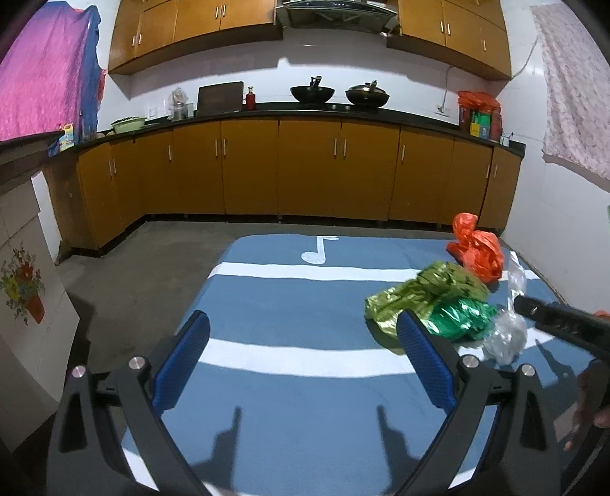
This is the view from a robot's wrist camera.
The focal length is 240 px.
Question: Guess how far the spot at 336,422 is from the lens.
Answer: About 14 cm

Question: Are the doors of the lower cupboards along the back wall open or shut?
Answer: The lower cupboard doors are shut.

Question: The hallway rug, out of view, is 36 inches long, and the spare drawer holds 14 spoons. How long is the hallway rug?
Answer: 36 inches

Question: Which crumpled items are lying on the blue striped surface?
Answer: There is a red one, an olive-green one, a bright green one and a clear one, all looking like plastic or foil.

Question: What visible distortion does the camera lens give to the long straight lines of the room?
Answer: They look curved, like a fisheye view.

